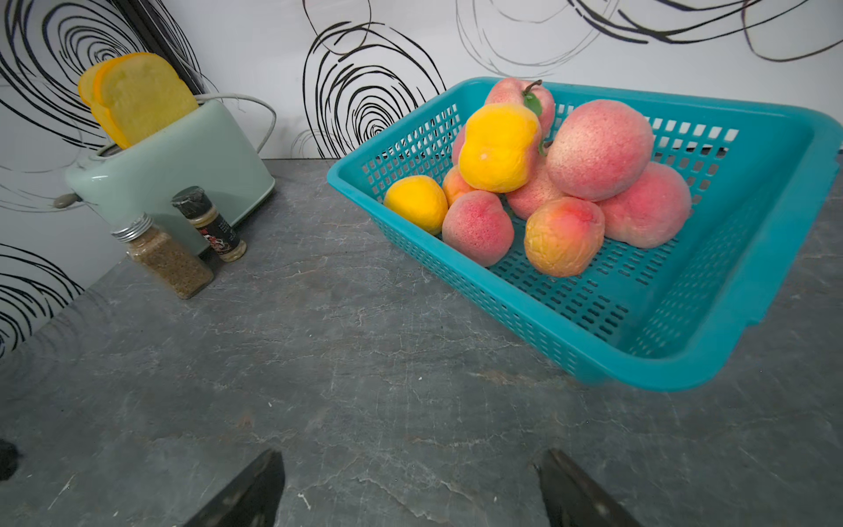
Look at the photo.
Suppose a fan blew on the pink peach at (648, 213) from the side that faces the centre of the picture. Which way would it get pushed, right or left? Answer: right
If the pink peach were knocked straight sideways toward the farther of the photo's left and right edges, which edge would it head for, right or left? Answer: left
